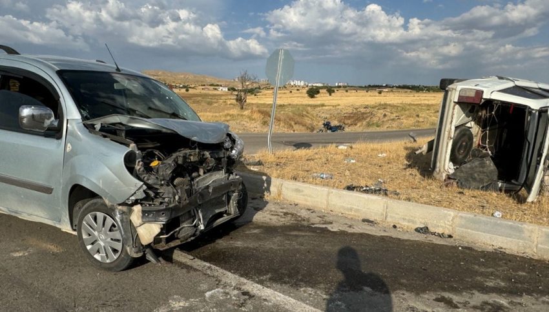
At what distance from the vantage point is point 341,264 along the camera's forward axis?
4.34 m

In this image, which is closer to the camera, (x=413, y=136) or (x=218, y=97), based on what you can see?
(x=413, y=136)

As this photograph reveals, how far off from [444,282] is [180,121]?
10.5ft

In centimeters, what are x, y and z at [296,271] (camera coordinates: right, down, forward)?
(22, 116, 411)

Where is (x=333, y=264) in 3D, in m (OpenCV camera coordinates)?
(0.62, 1.14, 4.33)

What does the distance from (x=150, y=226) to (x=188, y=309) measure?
2.80 ft

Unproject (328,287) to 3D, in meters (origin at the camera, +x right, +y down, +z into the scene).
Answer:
(0.50, 1.21, 3.79)

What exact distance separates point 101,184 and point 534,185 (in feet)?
19.5

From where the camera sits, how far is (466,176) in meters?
7.55

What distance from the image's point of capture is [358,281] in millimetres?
3947

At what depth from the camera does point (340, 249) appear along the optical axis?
4.79 metres

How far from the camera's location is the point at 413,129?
108 feet

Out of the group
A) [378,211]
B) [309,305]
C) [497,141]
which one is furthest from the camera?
[497,141]

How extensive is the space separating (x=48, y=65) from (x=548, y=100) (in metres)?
7.20

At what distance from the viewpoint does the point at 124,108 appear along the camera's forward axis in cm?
468

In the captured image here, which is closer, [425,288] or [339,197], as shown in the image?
[425,288]

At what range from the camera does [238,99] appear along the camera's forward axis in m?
35.1

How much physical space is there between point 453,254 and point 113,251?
375 centimetres

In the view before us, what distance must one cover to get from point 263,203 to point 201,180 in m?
2.60

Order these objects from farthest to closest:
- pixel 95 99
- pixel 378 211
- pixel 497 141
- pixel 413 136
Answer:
1. pixel 413 136
2. pixel 497 141
3. pixel 378 211
4. pixel 95 99

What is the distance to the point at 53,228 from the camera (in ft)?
16.9

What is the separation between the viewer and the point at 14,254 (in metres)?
4.30

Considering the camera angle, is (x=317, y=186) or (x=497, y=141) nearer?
(x=317, y=186)
